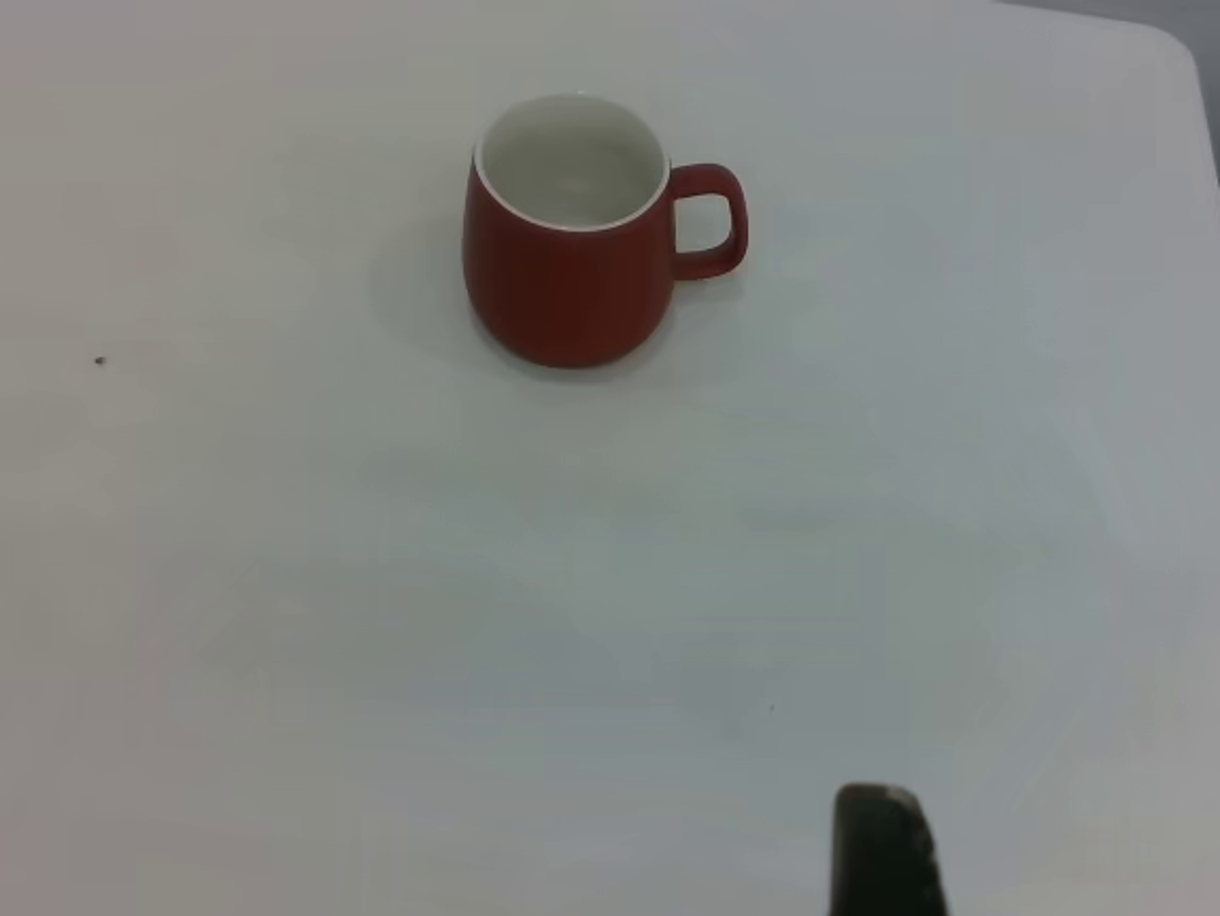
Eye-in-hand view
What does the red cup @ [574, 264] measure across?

About 4.0 inches

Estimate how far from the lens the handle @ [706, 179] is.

About 22.4 inches

